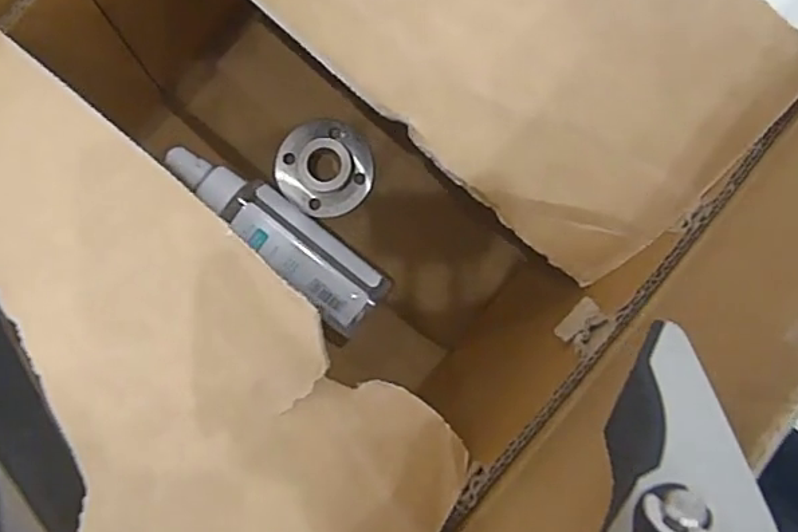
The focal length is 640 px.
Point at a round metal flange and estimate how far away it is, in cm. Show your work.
Position in the image: (326, 170)
Edges: (286, 138), (365, 196)
Size in the image = √((365 - 286)² + (196 - 138)²) = 98 px
Physical size ≈ 5.7 cm
Depth = focal length × physical size / size in the image = 640 × 5.7 / 98 = 37.2 cm
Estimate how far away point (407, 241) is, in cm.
37.5
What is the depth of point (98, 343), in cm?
20.8
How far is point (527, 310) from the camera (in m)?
0.31
